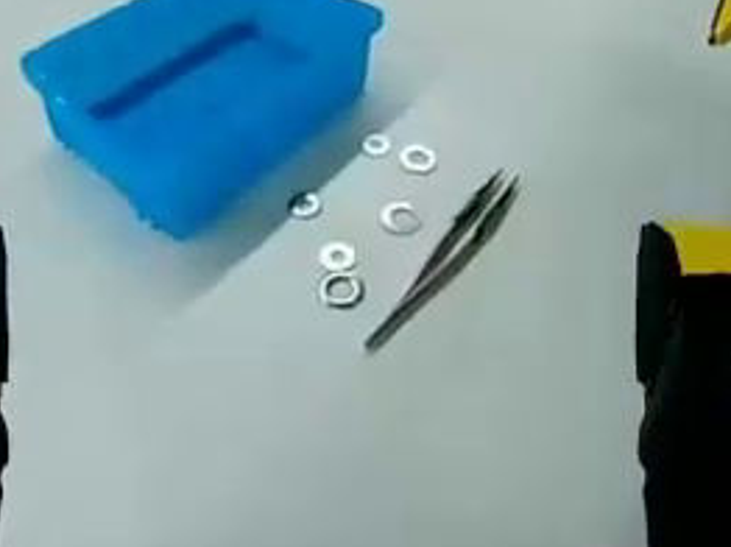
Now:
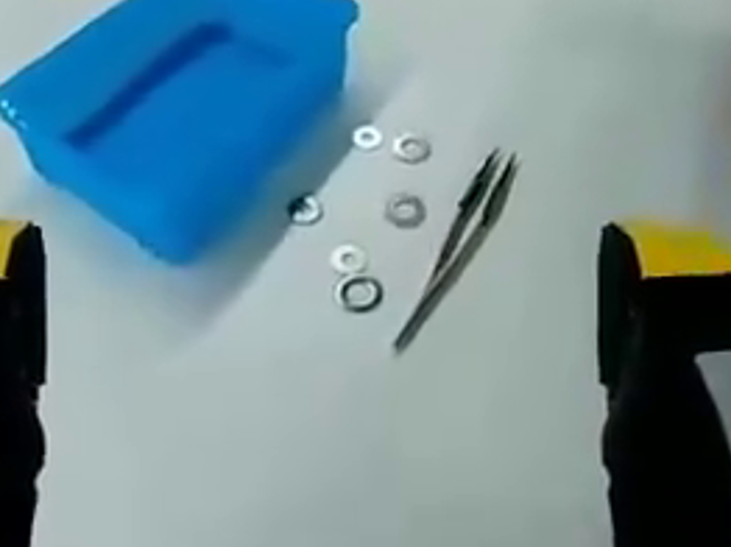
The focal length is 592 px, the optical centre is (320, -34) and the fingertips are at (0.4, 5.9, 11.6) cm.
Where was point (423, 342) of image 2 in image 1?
[399, 345]
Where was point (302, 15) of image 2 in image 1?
[328, 19]
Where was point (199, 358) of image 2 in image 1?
[188, 335]
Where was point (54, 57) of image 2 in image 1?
[85, 31]
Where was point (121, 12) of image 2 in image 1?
out of view
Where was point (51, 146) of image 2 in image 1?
[73, 116]
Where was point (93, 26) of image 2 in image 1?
[127, 8]
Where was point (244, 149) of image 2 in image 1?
[255, 139]
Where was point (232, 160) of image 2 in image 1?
[243, 148]
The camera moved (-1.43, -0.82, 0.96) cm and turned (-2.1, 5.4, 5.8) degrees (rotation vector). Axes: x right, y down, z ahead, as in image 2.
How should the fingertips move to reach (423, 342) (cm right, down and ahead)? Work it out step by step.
Same point in image 1: (399, 345)
Lens distortion: noticeable, but triangulation still works here
With the camera's turn undone = (399, 345) rotated by (2.1, -5.4, -5.8) degrees = (377, 305)
Shift in x = 377 − 423 = -46 px
Pixels from centre = 377 − 320 = 57 px
Depth = (focal length × move right − pixels from centre × move ahead) / shift = (592 × (-1.43) − 57 × 0.96) / (-46) = (-846.56 − 54.72) / (-46) = -901.28 / (-46) = 19.6 cm
Right of the camera ≈ 4.1 cm
Down from the camera ≈ 14.8 cm
From the fingertips = (right, down, depth) − fingertips = (4.1, 14.8, 19.6) − (0.4, 5.9, 11.6) = (3.7, 8.9, 8.0) cm
Would closing now pinch that exact spot? no
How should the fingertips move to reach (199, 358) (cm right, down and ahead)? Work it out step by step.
Same point in image 1: (188, 335)
Lens distortion: too large to triangulate
Depth by eye ≈ 19.4 cm
Right of the camera ≈ -4.8 cm
Down from the camera ≈ 15.6 cm
From the fingertips = (right, down, depth) − fingertips = (-4.8, 15.6, 19.4) − (0.4, 5.9, 11.6) = (-5.2, 9.7, 7.8) cm
Would closing now pinch that exact spot? no
